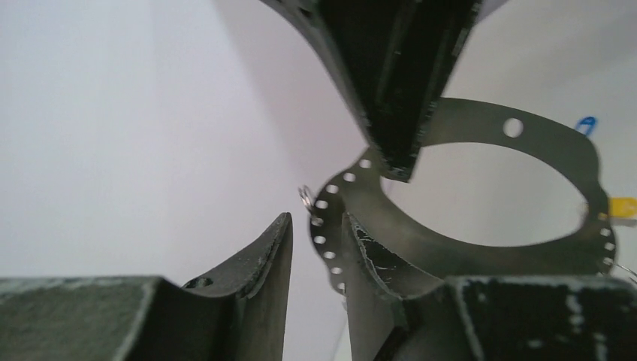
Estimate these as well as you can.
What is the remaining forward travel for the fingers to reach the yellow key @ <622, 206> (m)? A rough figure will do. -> 0.11 meters
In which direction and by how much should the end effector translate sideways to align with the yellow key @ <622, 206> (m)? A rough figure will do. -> 0.32 meters right
